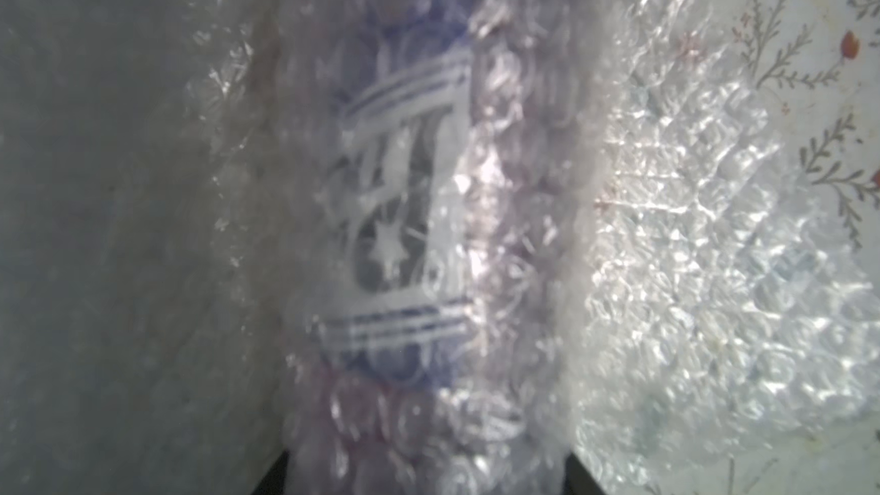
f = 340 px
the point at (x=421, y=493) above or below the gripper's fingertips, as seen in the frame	below
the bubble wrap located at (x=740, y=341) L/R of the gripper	right
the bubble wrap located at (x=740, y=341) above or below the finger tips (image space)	above
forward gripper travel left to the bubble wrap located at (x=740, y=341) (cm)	2
